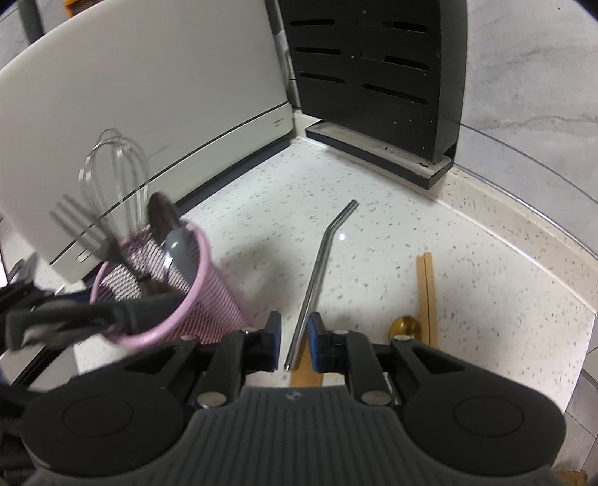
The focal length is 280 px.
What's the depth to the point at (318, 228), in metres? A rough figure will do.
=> 0.27 metres
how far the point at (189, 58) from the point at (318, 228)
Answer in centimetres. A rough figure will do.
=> 22 centimetres
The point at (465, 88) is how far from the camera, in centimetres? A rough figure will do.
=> 17 centimetres
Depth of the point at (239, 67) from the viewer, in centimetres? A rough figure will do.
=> 26 centimetres
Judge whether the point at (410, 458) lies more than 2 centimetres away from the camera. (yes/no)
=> yes
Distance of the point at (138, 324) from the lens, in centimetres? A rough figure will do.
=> 12 centimetres
